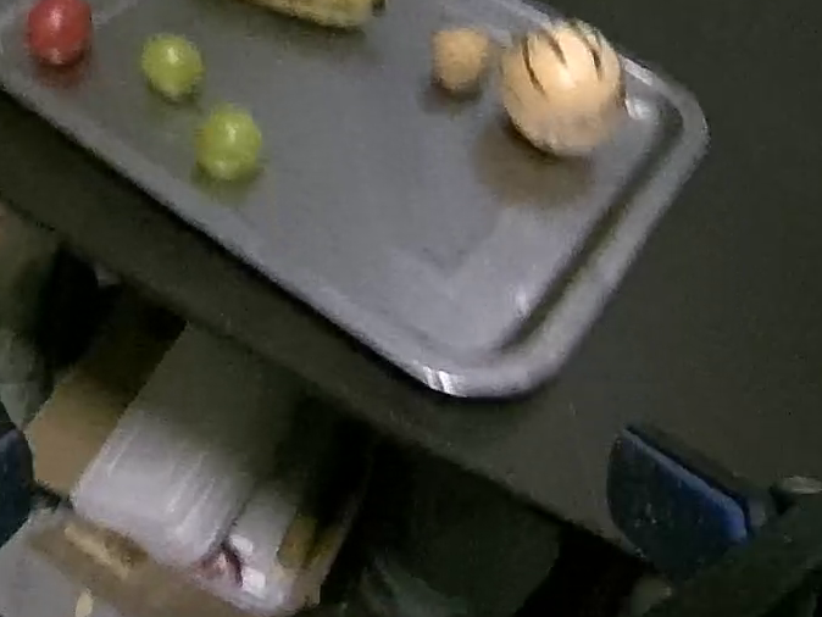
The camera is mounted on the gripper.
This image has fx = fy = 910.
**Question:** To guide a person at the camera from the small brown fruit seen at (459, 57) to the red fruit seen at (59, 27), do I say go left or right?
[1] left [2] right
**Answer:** [1]

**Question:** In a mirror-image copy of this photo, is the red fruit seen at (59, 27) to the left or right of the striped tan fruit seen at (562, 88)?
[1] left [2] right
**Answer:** [2]

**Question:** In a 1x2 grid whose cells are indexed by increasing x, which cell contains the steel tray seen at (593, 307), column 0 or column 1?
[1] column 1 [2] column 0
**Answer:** [1]

